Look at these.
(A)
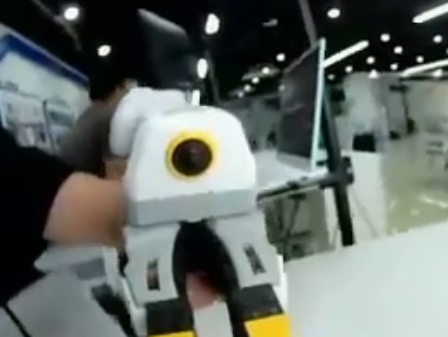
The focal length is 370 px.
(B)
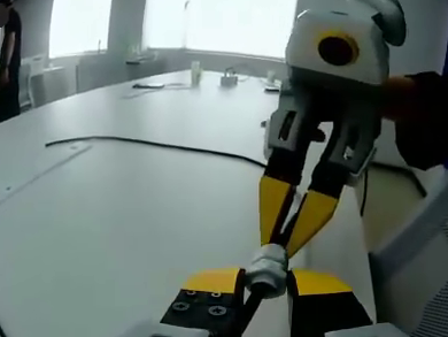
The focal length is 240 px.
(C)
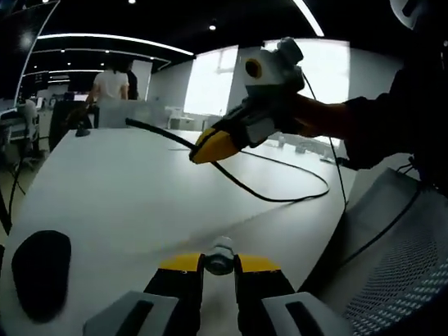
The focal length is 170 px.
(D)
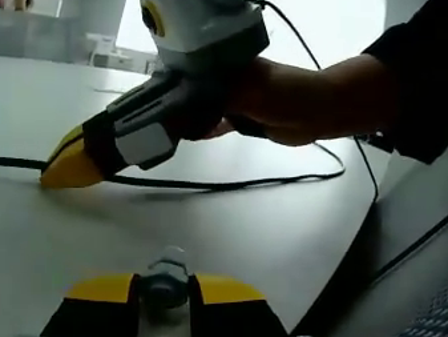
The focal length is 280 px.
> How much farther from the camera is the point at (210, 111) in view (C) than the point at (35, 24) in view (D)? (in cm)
314.3
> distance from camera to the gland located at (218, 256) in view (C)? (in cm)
11.1
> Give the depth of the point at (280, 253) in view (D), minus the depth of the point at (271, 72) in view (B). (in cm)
-145.3
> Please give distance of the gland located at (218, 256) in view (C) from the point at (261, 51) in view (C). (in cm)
21.2
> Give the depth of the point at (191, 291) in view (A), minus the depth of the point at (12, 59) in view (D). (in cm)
-55.7
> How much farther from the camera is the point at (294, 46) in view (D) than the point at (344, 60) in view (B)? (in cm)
252.4
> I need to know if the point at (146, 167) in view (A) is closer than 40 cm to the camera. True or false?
True.
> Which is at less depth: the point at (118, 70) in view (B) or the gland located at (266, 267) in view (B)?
gland located at (266, 267) in view (B)
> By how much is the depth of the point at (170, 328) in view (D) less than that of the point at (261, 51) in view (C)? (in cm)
5.1
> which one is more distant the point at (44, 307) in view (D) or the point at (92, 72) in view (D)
point at (92, 72) in view (D)
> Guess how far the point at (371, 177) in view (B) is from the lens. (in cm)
206.1
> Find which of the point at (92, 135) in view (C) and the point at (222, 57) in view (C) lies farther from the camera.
point at (222, 57) in view (C)
